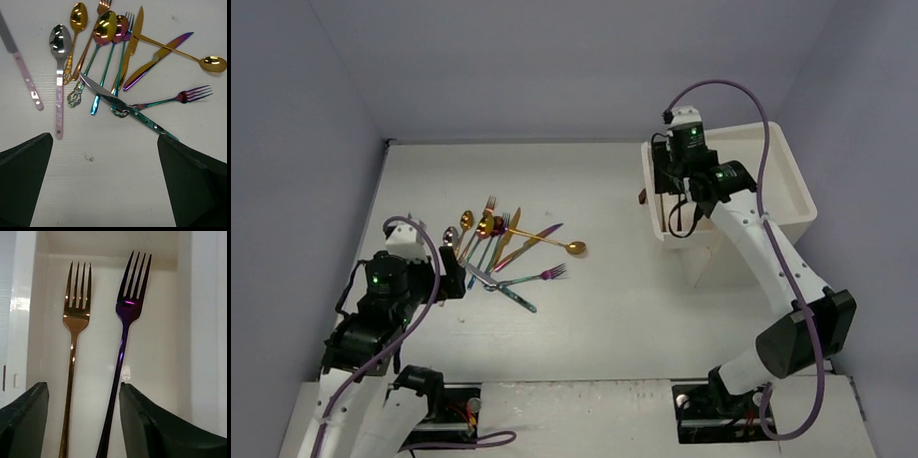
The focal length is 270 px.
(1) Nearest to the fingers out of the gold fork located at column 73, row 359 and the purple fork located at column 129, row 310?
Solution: The gold fork.
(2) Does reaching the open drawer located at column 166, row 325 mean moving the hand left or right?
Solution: My answer: right.
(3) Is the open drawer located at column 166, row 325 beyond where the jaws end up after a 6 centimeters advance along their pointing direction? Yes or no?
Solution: Yes
